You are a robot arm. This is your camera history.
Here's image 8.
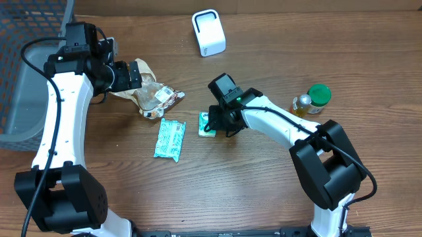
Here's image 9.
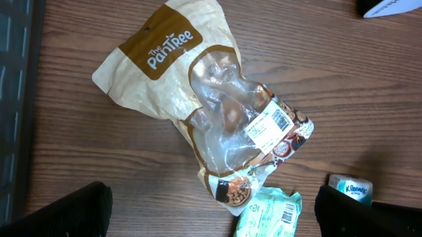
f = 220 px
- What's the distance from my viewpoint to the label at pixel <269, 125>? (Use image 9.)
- 0.232 meters.
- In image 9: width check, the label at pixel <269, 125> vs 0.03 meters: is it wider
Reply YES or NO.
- YES.
